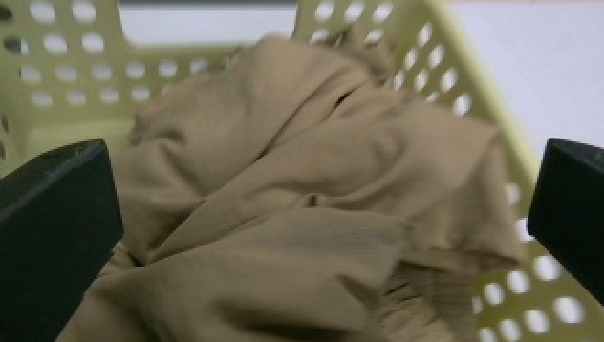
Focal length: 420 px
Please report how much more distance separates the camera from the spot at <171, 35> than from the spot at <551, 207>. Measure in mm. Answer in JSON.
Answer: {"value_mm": 219}
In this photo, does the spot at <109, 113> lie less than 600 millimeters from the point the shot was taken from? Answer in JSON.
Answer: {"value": true}
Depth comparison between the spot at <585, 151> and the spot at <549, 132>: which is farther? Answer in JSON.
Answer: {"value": "spot at <549, 132>"}
